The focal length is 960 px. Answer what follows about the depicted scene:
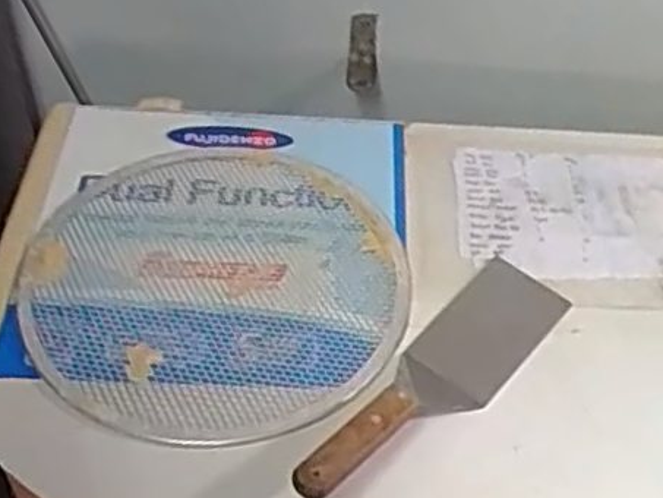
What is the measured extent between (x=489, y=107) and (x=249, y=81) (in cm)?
26.6

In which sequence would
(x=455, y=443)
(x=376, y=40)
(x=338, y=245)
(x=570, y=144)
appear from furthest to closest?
(x=376, y=40), (x=570, y=144), (x=338, y=245), (x=455, y=443)

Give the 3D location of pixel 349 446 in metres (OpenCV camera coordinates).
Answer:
(0.011, 0.123, 0.598)

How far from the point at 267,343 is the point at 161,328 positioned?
3.25 inches

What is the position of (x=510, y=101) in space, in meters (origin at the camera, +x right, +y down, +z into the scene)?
(0.195, -0.160, 1.035)

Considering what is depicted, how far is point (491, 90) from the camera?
3.397ft

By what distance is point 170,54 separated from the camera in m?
1.021

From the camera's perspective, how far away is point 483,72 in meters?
1.016

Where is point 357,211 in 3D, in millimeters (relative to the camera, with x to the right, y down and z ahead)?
(23, -32, 819)

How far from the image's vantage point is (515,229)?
2.660 ft

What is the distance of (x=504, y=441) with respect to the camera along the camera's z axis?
65.5 cm

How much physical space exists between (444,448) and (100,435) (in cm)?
23.7

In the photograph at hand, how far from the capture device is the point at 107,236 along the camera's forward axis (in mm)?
794

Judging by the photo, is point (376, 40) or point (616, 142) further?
point (376, 40)

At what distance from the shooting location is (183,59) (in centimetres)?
102.4

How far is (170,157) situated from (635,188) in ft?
1.372

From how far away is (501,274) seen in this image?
0.772 meters

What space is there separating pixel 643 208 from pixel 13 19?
653 millimetres

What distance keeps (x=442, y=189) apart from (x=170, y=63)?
34.4cm

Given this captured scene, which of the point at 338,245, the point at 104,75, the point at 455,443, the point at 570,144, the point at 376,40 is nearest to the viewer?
the point at 455,443

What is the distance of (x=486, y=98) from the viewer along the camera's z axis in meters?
1.043

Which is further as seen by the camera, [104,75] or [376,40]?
[104,75]

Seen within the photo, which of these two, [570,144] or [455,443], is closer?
[455,443]
